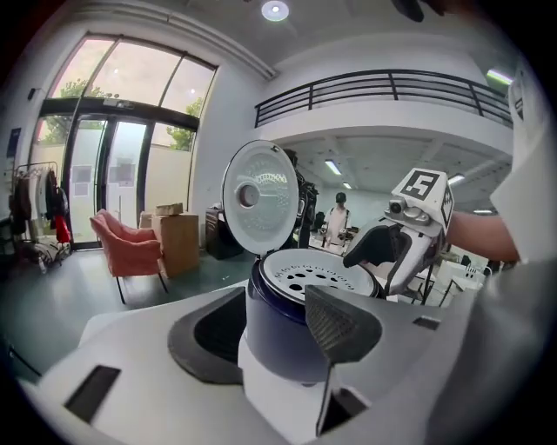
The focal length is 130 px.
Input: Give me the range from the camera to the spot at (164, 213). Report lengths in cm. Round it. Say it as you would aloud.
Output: One hundred twenty-eight centimetres
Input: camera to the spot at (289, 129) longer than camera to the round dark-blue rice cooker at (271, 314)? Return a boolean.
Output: True
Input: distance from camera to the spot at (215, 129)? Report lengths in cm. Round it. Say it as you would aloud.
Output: Two hundred thirty-three centimetres
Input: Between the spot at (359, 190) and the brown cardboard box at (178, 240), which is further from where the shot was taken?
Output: The spot at (359, 190)
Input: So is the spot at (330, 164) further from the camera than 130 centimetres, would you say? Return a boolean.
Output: True
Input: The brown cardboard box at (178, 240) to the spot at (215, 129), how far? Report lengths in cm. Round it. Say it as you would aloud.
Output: Two hundred forty-one centimetres
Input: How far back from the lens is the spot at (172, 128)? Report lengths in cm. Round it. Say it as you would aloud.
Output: One hundred eighty-nine centimetres
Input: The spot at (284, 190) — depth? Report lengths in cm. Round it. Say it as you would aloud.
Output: Thirty-six centimetres
